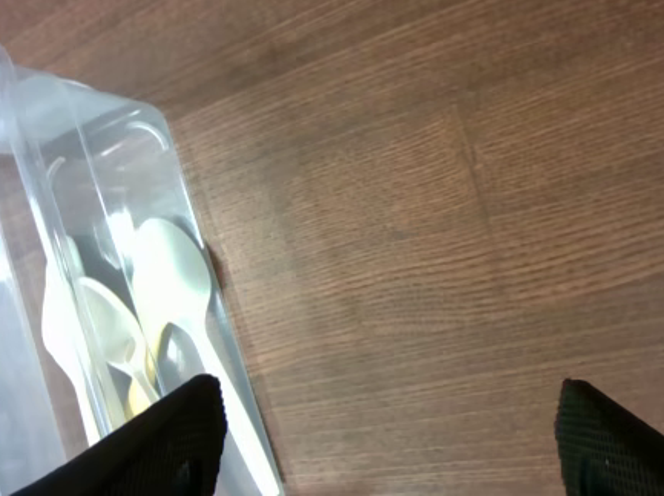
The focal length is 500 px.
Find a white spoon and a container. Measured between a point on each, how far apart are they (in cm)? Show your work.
White spoon: at (115, 325), depth ≈ 28.5 cm
Container: at (42, 161), depth ≈ 30.8 cm
Difference across the image ≈ 11.4 cm
Depth difference = 30.8 - 28.5 = 2.3 cm
Straight-line distance = sqrt(difference across the image^2 + depth difference^2) = sqrt(11.4^2 + 2.3^2) = 11.6 cm
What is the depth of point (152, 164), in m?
0.286
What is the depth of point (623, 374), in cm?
22.1
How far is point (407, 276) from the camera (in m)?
0.248
